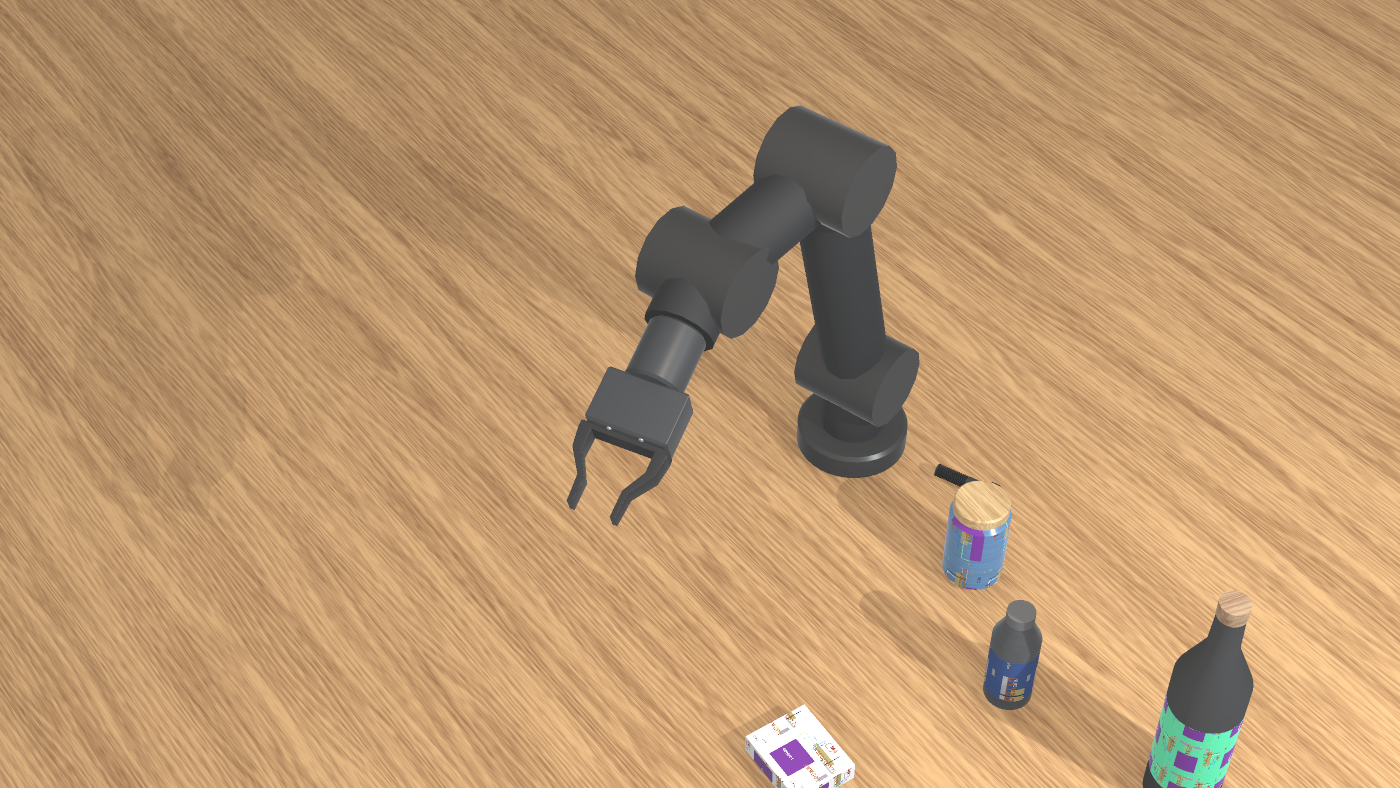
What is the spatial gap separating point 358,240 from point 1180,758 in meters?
1.260

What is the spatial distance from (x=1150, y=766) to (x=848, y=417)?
53.3 cm

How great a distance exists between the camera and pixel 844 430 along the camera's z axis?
2.405 meters

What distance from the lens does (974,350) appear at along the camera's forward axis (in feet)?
8.442

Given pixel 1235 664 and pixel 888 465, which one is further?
pixel 888 465

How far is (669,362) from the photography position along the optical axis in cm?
201.9

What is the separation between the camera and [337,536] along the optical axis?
7.742 feet

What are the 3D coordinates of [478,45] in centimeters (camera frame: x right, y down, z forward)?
(-31.8, -50.0, 300.6)

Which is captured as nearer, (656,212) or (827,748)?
(827,748)

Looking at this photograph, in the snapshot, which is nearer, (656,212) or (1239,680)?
(1239,680)

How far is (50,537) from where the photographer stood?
2.357 m

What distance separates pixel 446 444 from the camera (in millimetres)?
2459

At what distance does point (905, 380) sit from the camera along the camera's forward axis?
237.4 centimetres

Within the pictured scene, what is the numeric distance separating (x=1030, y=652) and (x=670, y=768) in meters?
0.386

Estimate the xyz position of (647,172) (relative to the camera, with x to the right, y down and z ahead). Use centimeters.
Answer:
(-7.0, -29.7, 280.9)

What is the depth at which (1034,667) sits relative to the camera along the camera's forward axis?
2.158 metres

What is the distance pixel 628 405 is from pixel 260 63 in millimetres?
1210
